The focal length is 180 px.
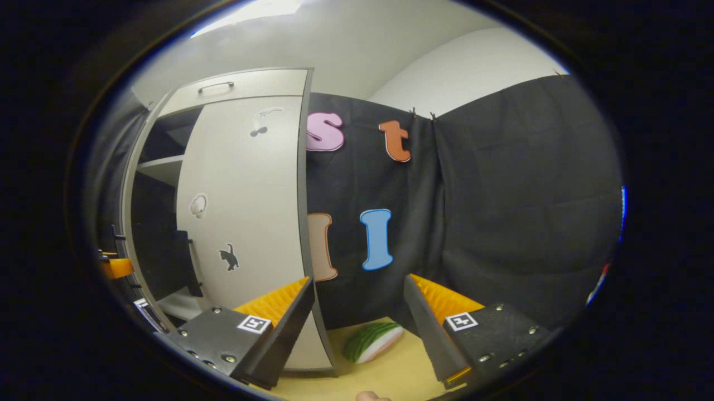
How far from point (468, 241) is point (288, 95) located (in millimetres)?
980

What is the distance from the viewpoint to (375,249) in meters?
0.789

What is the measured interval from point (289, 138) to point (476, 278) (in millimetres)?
981

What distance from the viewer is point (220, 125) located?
26.0cm

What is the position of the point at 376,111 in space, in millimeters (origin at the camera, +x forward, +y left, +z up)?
(866, -106, 582)

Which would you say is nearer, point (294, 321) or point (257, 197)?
point (294, 321)

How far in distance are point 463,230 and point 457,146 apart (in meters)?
0.520

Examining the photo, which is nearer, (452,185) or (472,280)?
(472,280)

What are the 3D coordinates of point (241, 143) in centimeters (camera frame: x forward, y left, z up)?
(27.7, 22.7, 13.3)

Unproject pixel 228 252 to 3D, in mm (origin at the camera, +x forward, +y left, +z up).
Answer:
(247, 228, -97)

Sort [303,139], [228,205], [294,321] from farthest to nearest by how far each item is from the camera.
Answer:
[303,139]
[228,205]
[294,321]

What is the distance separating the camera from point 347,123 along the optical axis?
78.2 cm

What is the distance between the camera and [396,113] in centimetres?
91.7

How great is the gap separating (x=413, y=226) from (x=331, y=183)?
46.3 cm

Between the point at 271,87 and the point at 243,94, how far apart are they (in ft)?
0.239

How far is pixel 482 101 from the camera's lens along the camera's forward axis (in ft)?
2.133

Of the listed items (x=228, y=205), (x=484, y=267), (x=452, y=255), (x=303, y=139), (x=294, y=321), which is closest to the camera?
(x=294, y=321)

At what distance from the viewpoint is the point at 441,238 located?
887 mm

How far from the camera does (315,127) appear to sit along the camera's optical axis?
2.294 ft

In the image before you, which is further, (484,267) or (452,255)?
(452,255)

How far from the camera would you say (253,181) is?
280mm

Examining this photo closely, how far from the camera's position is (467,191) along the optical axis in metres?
0.795

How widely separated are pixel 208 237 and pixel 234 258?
6.5 centimetres
